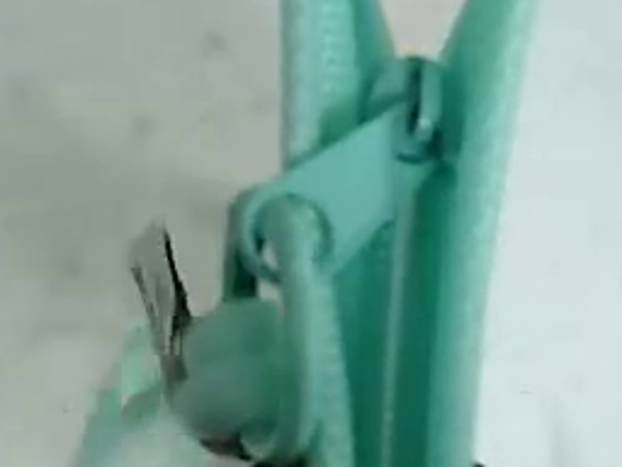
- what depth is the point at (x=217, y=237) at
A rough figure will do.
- 30 cm.
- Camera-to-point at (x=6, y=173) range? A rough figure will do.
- Roughly 29 cm.
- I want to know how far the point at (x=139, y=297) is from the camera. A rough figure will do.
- Roughly 29 cm from the viewpoint.
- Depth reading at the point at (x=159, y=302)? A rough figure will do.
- Estimated at 29 cm.
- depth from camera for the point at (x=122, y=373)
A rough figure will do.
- Depth: 29 cm.
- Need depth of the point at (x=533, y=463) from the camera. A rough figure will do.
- That's 32 cm.
